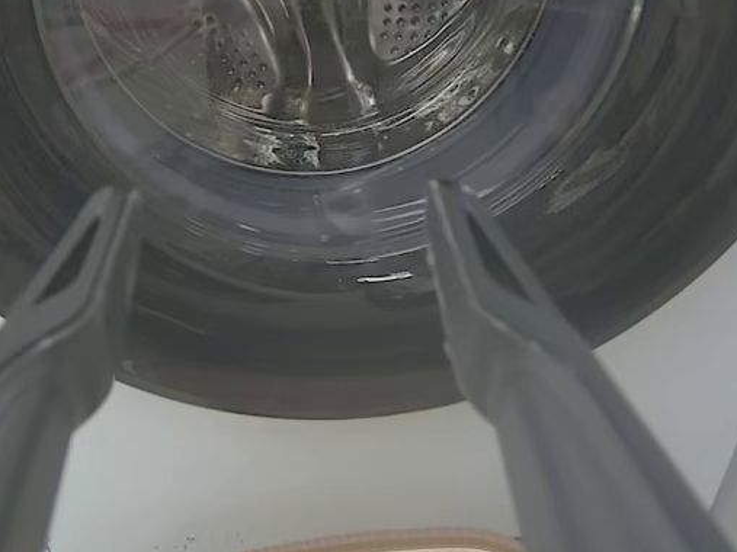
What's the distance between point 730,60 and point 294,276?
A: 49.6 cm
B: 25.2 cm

B

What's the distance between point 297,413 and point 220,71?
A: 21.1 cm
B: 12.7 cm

A

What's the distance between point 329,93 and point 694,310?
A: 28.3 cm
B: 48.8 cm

A

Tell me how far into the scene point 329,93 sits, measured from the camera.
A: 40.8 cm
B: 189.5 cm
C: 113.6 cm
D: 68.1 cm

A

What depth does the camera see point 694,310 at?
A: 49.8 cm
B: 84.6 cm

A

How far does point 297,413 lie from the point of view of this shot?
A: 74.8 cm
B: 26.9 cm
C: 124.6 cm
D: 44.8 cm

D

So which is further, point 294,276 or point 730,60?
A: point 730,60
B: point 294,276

B

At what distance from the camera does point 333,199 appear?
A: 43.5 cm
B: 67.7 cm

A

